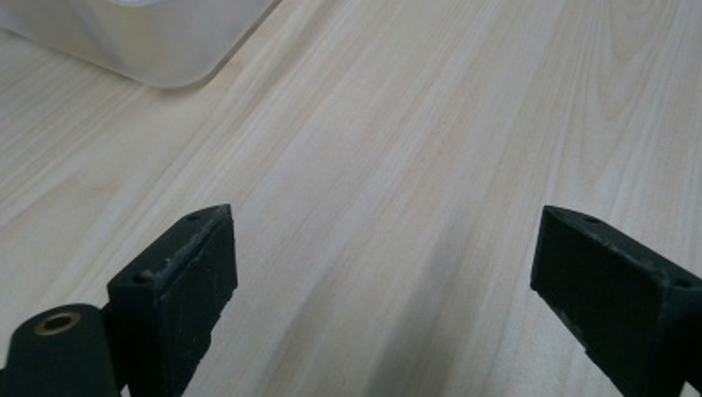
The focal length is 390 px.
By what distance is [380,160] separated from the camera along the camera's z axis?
0.162 metres

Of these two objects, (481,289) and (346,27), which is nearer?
(481,289)

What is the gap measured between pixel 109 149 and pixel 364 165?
10.8cm

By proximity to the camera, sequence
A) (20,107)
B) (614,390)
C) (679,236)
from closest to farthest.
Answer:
(614,390) < (679,236) < (20,107)

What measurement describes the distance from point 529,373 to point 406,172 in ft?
0.274

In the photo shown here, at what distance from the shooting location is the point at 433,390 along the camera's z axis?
0.394 feet

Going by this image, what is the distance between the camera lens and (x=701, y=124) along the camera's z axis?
6.92 inches

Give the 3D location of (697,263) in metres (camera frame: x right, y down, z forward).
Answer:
(0.129, 0.024, 0.143)

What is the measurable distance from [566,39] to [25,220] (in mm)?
262

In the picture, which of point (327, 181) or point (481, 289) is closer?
point (481, 289)

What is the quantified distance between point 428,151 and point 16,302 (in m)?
0.162

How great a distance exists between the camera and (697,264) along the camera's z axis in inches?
5.60

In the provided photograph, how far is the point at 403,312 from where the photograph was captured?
0.432 ft

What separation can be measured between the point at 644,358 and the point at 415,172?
0.104m

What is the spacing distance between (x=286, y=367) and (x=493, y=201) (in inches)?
3.92

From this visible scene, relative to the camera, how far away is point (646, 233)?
5.84 inches

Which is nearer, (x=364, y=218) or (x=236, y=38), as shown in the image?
(x=364, y=218)

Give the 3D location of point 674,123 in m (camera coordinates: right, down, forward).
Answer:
(0.149, -0.035, 0.176)

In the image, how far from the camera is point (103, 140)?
0.535 ft

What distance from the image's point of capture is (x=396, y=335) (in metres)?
0.128

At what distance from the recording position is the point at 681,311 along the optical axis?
62mm

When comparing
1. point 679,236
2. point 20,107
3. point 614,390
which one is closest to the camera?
point 614,390

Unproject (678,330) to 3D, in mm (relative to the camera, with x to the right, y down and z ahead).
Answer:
(54, 22, 63)
